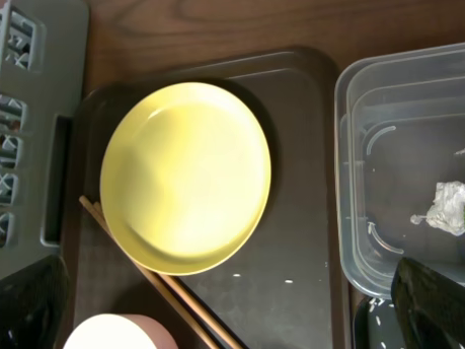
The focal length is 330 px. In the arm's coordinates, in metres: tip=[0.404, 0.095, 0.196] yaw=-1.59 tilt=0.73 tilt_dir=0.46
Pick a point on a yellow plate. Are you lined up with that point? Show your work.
Yellow plate: pixel (186, 170)
Going straight down, the gripper lands at: (317, 251)
Offset right in the picture ≈ -0.124 m
Offset up in the picture ≈ 0.076 m
Picture right, in the arm's axes = (cos(yaw), sin(yaw)) = (cos(-1.59), sin(-1.59)) = (-0.019, -1.000)
Picture up, in the arm's axes = (-sin(yaw), cos(yaw)) = (1.000, -0.019)
Move = offset right × picture right + offset up × picture up = -0.124 × (-0.019, -1.000) + 0.076 × (1.000, -0.019) = (0.078, 0.123) m
Target = tip + move = (0.404, 0.095) + (0.078, 0.123) = (0.482, 0.218) m
Length of the move = √(0.078² + 0.123²) = 0.146 m
Lined up (within 0.02 m)? 0.146 ≥ 0.02, so no
